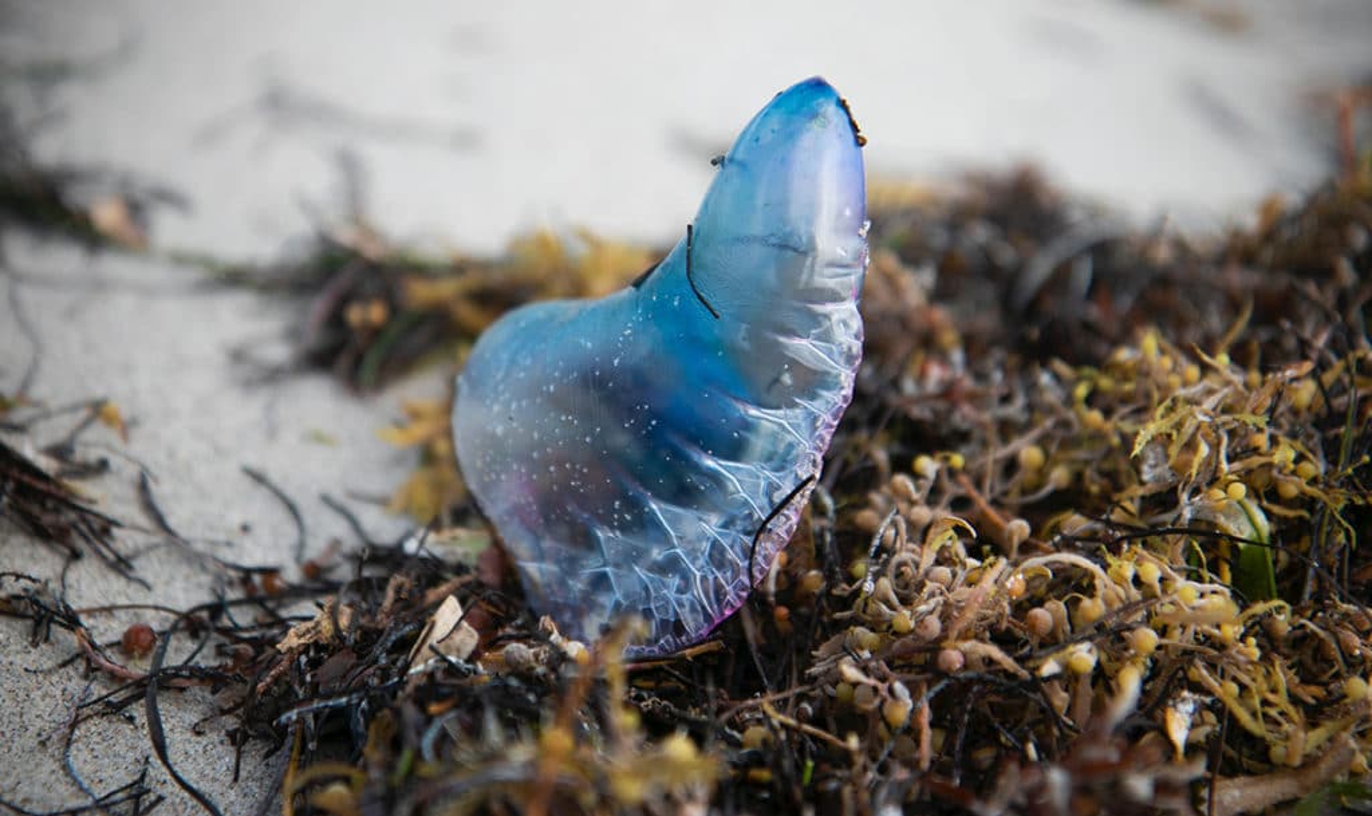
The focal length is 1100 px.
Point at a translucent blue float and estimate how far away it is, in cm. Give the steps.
Location: (679, 395)
Edges: (544, 614), (852, 123)
Apparent size = sqrt((852 - 544)**2 + (614 - 123)**2) = 580 px
Physical size ~ 10.0 cm
Distance = focal length * physical size / apparent size = 1100 * 10.0 / 580 = 19.0 cm
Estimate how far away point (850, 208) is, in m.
0.176
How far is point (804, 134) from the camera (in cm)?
17.4
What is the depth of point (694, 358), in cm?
18.5
